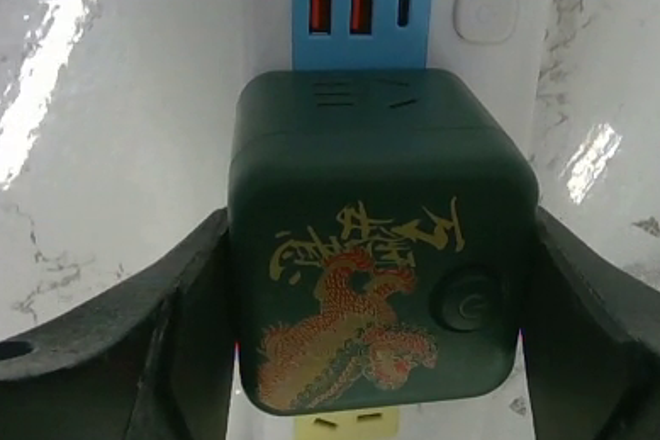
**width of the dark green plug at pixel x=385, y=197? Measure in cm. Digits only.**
5.4

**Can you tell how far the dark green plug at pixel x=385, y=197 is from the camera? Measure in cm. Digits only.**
11.4

